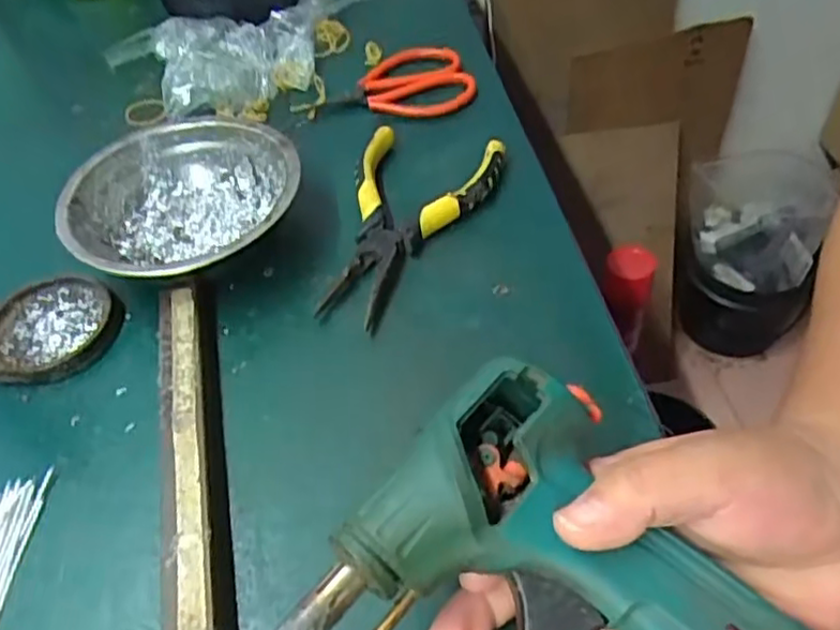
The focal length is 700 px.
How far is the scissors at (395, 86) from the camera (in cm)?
46.2
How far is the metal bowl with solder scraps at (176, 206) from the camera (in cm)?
38.9
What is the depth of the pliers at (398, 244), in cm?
38.8
